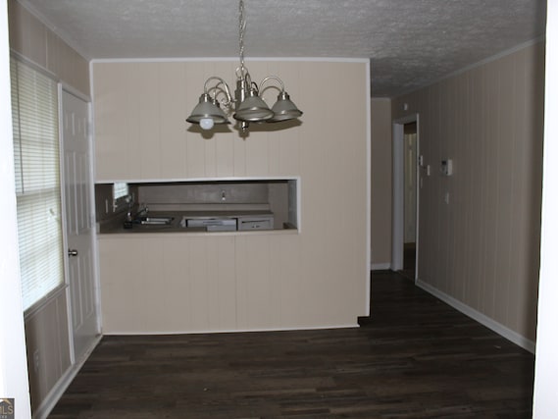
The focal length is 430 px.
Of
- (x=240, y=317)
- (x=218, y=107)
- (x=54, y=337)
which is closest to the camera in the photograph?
(x=218, y=107)

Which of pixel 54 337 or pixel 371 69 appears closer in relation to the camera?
pixel 54 337

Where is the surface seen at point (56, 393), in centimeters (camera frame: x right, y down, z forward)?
(-156, 129, 295)

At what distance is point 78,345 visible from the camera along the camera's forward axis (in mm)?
3512

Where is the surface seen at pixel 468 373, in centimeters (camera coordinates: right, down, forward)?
(147, 127, 338)

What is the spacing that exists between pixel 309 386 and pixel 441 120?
11.6 feet

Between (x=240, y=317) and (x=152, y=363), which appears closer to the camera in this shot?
(x=152, y=363)

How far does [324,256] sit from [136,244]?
1.84 meters

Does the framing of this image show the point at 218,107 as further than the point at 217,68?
No

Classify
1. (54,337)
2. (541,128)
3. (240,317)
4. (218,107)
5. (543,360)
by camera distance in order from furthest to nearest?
(240,317) → (541,128) → (54,337) → (218,107) → (543,360)

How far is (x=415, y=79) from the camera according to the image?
5155 mm

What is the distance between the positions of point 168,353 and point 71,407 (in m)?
0.98

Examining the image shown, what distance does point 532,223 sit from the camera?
3731 mm

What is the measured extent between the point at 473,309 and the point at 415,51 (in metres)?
2.70

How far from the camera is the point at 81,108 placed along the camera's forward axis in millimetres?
3781

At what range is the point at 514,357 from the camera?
144 inches

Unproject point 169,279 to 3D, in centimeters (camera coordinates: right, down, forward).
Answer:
(-107, 68, 415)

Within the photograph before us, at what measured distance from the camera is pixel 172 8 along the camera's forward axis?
9.11 ft

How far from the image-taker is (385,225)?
22.1 feet

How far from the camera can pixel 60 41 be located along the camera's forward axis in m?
3.24

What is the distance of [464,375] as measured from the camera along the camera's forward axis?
3.34 metres

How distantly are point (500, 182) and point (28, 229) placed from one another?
397 centimetres

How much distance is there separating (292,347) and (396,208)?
345cm
